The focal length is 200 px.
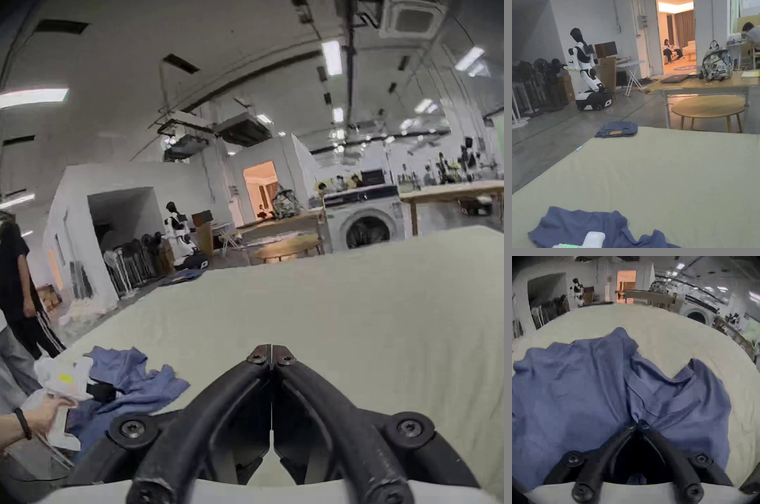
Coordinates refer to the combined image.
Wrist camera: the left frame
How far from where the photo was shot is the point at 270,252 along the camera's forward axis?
6.577 ft

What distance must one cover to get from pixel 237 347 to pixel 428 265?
683 mm

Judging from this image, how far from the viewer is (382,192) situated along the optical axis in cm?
118.5

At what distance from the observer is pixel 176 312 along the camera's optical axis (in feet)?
2.55

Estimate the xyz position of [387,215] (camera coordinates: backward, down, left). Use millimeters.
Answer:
(-1217, -275, -977)

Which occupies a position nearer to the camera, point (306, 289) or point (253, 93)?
point (306, 289)

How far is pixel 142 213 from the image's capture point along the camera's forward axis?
5.32 m

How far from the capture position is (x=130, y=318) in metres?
0.83

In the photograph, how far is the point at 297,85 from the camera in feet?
18.50

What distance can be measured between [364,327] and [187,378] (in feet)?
1.41

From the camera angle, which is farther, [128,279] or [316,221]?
[128,279]

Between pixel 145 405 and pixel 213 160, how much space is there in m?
6.87

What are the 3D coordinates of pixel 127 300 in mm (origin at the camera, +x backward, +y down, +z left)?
(-3547, 961, 2576)

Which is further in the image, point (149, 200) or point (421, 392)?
point (149, 200)

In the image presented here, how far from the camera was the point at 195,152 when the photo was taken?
19.926ft

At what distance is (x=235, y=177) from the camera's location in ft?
22.47

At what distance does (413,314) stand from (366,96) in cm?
929.7
